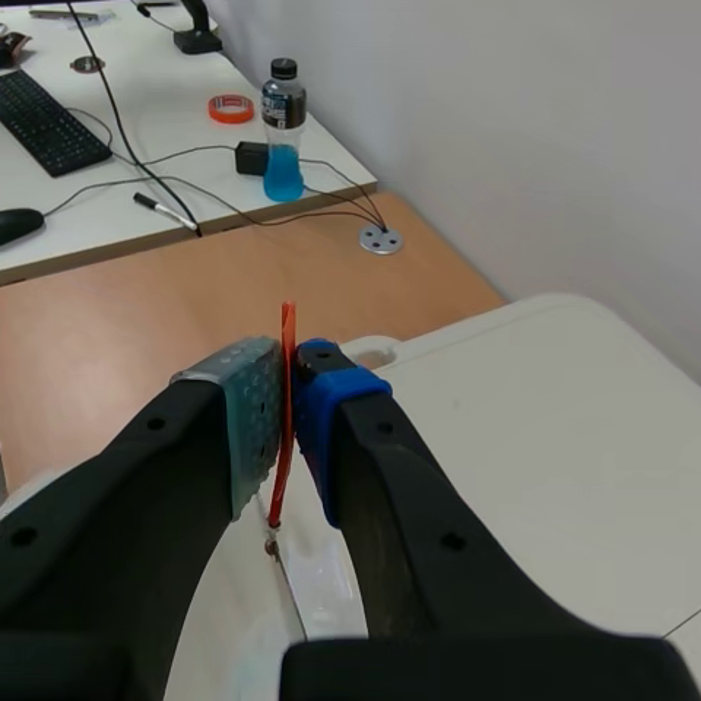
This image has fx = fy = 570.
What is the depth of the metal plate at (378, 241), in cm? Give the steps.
Physical size ≈ 7.2 cm
Edges: (359, 236), (402, 245)
Size in the image = √((402 - 359)² + (245 - 236)²) = 44 px
Distance = focal length · physical size / size in the image = 570 · 7.2 / 44 = 93.3 cm
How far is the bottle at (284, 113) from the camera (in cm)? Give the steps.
Physical size ≈ 22.3 cm
Edges: (284, 59), (284, 200)
Size in the image = 200 - 59 = 141 px
Distance = focal length · physical size / size in the image = 570 · 22.3 / 141 = 90.1 cm
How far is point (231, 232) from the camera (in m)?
0.92
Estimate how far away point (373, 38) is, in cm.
94.0
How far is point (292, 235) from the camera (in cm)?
92.7
